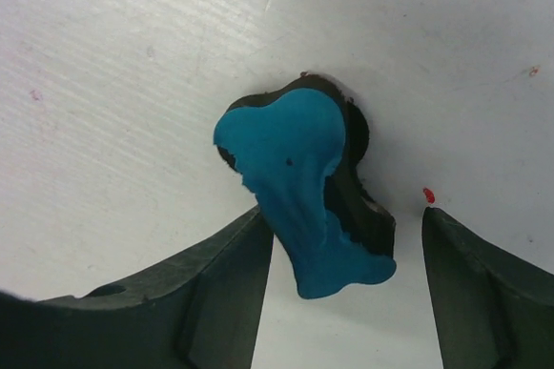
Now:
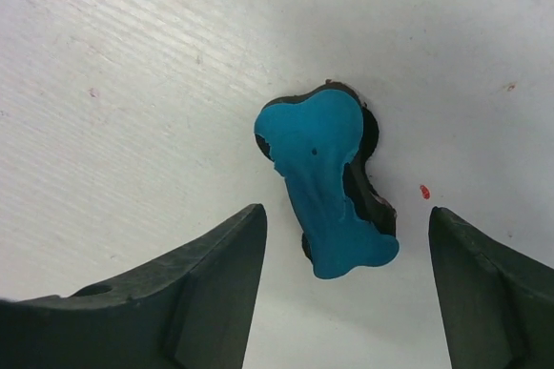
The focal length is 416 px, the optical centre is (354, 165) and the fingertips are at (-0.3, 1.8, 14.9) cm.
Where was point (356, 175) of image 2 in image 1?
[341, 186]
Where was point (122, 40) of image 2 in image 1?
[58, 31]
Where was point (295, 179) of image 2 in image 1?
[268, 194]
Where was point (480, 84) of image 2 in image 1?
[494, 68]
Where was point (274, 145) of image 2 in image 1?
[239, 156]
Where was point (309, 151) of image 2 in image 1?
[282, 161]
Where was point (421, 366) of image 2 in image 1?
[428, 363]
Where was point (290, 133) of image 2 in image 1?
[257, 143]
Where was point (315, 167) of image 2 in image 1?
[291, 180]
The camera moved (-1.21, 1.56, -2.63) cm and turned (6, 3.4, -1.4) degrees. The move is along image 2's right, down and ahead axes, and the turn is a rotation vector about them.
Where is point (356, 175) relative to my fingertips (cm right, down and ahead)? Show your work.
Match in image 1: (341, 186)
Lens distortion: small
With the camera's turn undone = (341, 186) rotated by (-6, -3.4, 1.4) degrees = (315, 230)
Shift in y = 230 - 175 = 55 px
Pixels from centre = 230 - 165 = 65 px
Depth = (focal length * move down - pixels from centre * move ahead) / shift = (416 * 1.56 - 65 * (-2.63)) / 55 = (648.96 - (-170.95)) / 55 = 819.91 / 55 = 14.9 cm
Right of the camera = (x - centre x) * depth / focal length = (356 - 354) * 14.9 / 416 = 0.1 cm
Down from the camera = (y - centre y) * depth / focal length = (175 - 165) * 14.9 / 416 = 0.4 cm
From the fingertips = (right, down, depth) - fingertips = (0.1, 0.4, 14.9) - (-0.3, 1.8, 14.9) = (0.4, -1.4, 0.0) cm
Between the fingers? maybe
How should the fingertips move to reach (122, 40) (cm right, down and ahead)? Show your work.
Match in image 1: (58, 31)
Lens distortion: small
With the camera's turn undone = (58, 31) rotated by (-6, -3.4, 1.4) degrees = (32, 65)
Shift in x = 32 - 122 = -90 px
Pixels from centre = 32 - 354 = -322 px
Depth = (focal length * move right - pixels from centre * move ahead) / shift = (416 * (-1.21) - (-322) * (-2.63)) / (-90) = (-503.36 - 846.86) / (-90) = -1350.22 / (-90) = 15.0 cm
Right of the camera: about -8.5 cm
Down from the camera: about -4.6 cm
From the fingertips = (right, down, depth) - fingertips = (-8.5, -4.6, 15.0) - (-0.3, 1.8, 14.9) = (-8.2, -6.4, 0.1) cm
Between the fingers? no
